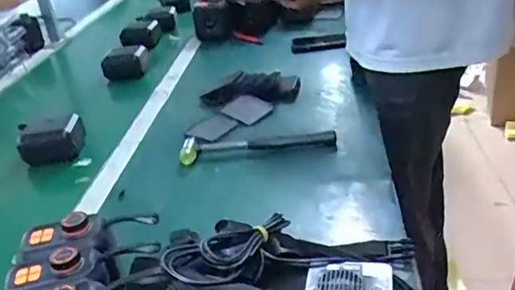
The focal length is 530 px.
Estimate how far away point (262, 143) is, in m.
0.782
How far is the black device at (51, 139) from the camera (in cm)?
90.0
